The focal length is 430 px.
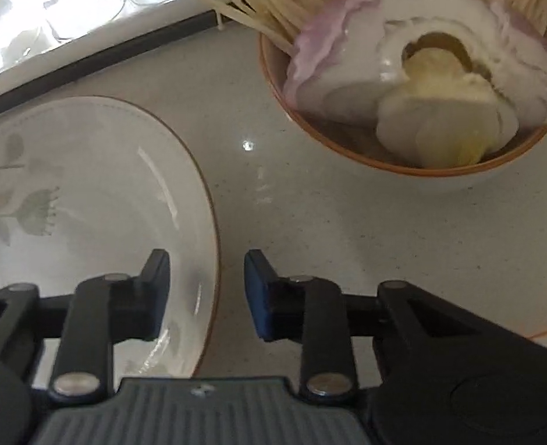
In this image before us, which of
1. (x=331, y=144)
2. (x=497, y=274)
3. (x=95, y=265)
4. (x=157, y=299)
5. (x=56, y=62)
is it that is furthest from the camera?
(x=56, y=62)

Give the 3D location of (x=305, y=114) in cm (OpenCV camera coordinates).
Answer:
(1.0, -3.3, 13.1)

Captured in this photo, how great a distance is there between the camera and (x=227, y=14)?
147 mm

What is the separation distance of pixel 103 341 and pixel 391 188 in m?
0.154

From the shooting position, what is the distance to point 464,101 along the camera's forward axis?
0.108m

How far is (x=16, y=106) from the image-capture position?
25.6cm

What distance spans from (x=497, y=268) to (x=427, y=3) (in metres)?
0.119

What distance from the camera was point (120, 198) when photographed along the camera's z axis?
206mm

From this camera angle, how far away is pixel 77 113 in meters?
0.199

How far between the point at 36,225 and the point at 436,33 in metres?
0.216

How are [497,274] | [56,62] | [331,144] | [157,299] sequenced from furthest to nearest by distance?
[56,62] → [497,274] → [331,144] → [157,299]

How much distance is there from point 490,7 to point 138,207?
6.69 inches

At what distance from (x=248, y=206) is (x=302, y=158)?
34mm

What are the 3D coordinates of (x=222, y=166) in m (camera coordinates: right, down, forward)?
(-0.025, -0.028, 0.211)

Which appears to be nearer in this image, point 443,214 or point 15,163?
point 443,214

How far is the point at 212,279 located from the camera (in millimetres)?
140

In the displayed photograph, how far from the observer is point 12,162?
0.214 meters

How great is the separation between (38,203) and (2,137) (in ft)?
0.146

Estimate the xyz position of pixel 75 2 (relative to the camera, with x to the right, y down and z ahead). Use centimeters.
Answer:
(-13.8, -15.5, 25.3)

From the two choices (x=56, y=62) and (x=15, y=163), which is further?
(x=56, y=62)

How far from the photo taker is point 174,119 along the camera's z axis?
22.6 centimetres

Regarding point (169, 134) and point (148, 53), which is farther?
point (148, 53)

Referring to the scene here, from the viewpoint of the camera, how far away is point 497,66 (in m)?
0.099
